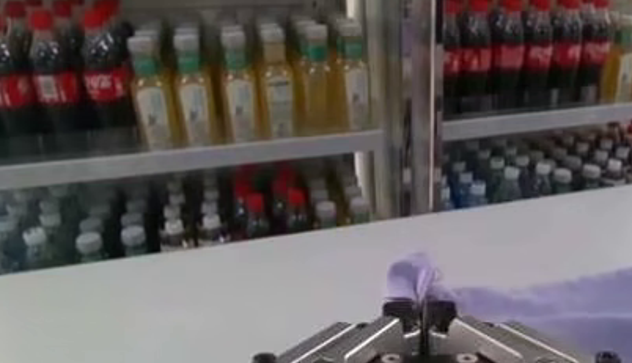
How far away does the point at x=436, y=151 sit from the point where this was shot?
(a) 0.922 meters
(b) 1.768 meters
(a) 0.922 meters
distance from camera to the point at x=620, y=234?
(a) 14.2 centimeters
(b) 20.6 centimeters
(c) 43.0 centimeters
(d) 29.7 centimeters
(c) 43.0 centimeters
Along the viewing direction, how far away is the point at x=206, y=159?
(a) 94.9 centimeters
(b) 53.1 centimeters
(a) 94.9 centimeters
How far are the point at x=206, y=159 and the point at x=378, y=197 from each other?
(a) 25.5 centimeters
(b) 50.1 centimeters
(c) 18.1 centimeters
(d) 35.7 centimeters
(d) 35.7 centimeters
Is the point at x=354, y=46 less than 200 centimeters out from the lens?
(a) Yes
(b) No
(a) Yes
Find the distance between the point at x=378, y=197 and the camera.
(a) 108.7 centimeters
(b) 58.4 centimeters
(a) 108.7 centimeters
